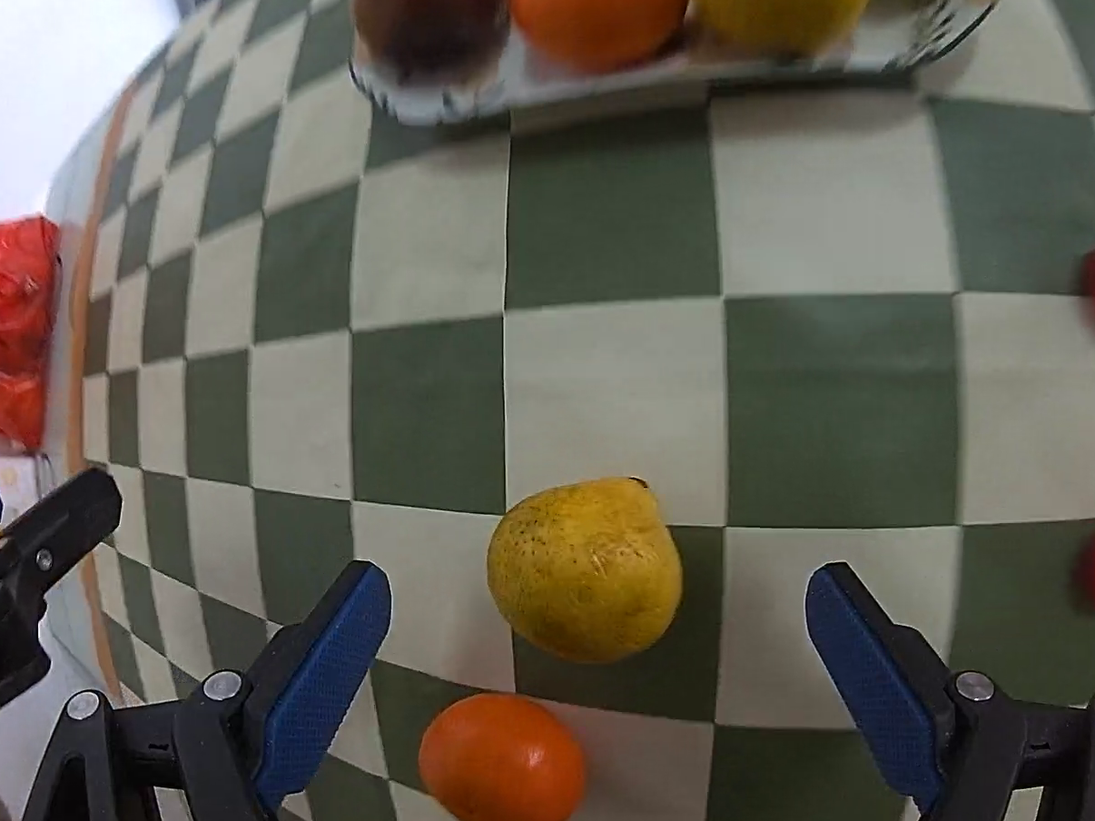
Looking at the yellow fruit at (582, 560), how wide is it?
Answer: Edge to edge, the yellow fruit at (582, 560) spans 5.1 cm.
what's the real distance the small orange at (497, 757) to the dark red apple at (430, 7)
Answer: A straight line from the small orange at (497, 757) to the dark red apple at (430, 7) would be 26.2 cm long.
